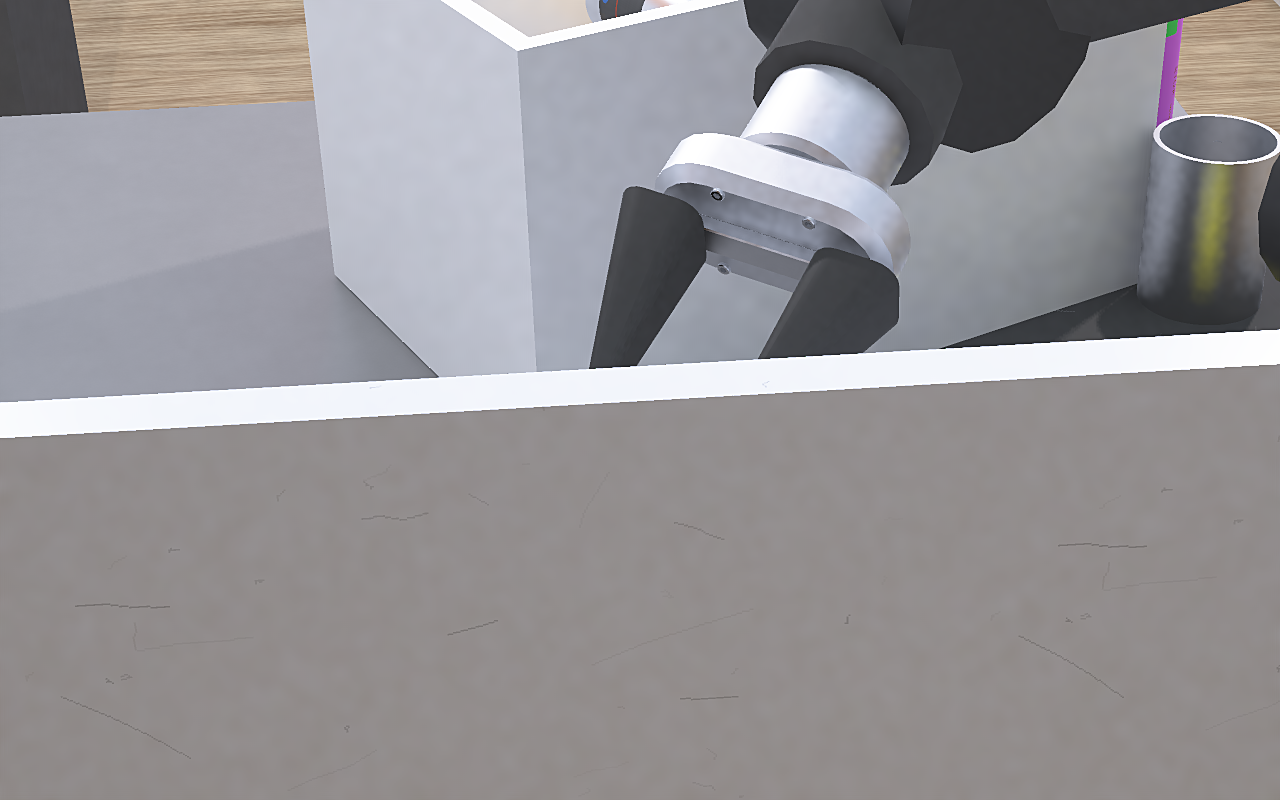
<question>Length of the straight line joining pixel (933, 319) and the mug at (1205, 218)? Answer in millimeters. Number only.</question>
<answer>152</answer>
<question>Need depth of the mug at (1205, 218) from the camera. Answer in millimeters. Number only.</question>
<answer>1090</answer>
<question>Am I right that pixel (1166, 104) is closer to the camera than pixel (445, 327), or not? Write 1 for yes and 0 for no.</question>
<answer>0</answer>
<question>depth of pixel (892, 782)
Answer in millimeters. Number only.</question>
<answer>665</answer>
